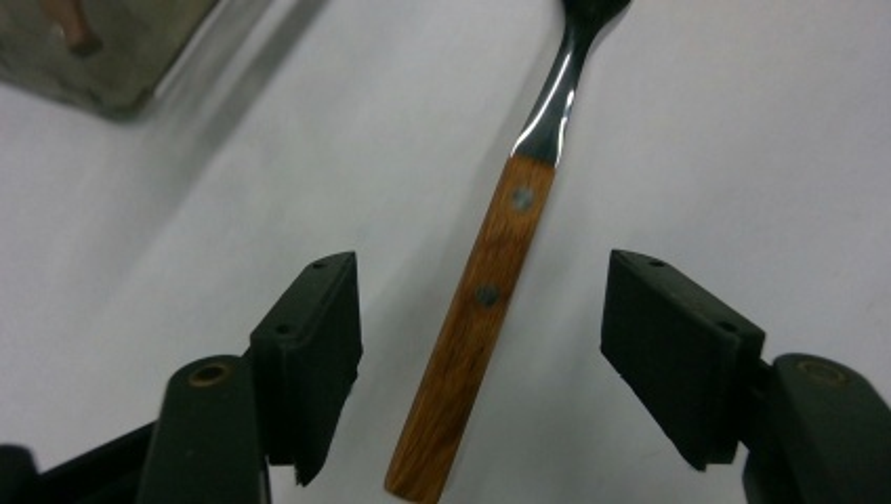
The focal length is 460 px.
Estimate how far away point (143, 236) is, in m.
0.13
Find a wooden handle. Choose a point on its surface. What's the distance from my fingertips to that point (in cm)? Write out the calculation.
Where the fingertips would meet: pixel (484, 282), depth ≈ 11.4 cm
Wooden handle: pixel (469, 337), depth ≈ 12.2 cm
Forward = object depth - fingertip depth = 12.2 - 11.4 = 0.8 cm
Right of the fingertips ≈ -0.3 cm
Down from the fingertips ≈ 1.5 cm
Straight-line distance = √(forward² + right² + down²) = √(0.8² + (-0.3)² + 1.5²) = 1.7 cm
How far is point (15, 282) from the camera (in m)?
0.13
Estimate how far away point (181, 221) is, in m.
0.13
